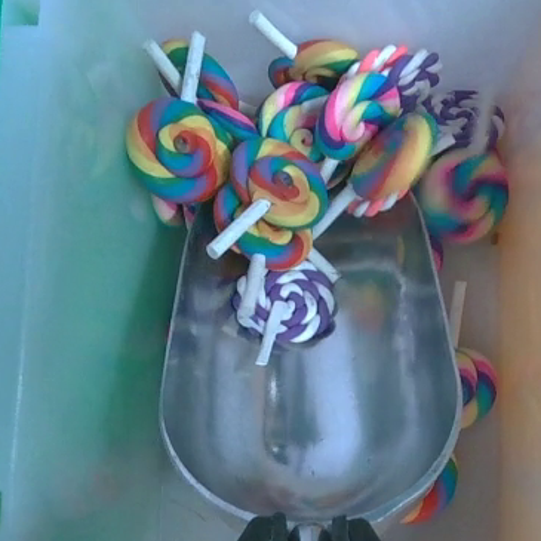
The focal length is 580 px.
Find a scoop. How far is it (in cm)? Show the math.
Location: (328, 433)
Endpoints: (177, 466), (456, 439)
Size in the image = √((456 − 177)² + (466 − 439)²) = 280 px
True size ≈ 5.3 cm
Depth = focal length × true size / size in the image = 580 × 5.3 / 280 = 11.0 cm
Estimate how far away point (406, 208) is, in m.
0.142
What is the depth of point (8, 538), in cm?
9.5
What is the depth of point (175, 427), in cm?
11.6
